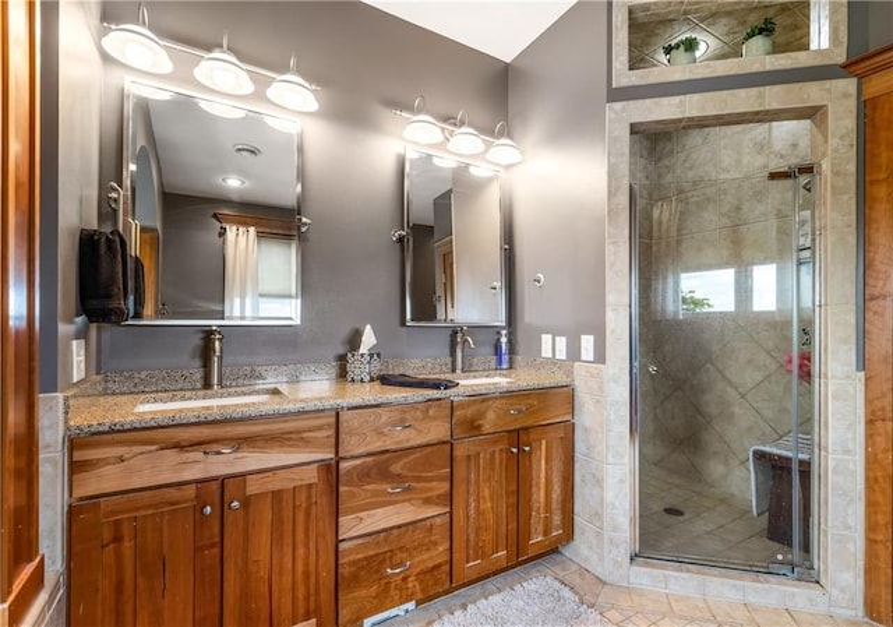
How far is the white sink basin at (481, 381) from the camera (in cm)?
205.8
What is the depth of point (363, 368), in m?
1.925
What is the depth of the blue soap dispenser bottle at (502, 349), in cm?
244.5
